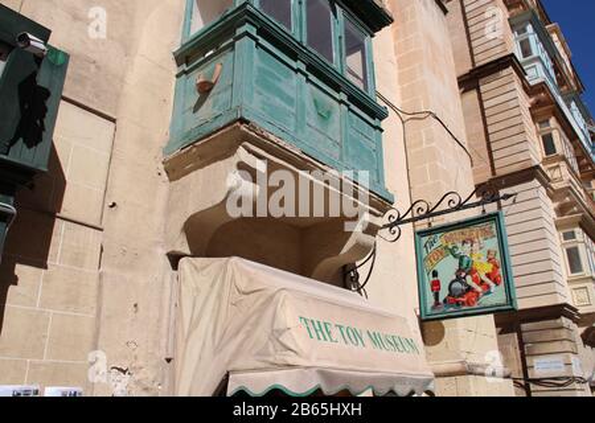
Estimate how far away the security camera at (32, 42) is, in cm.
379.3
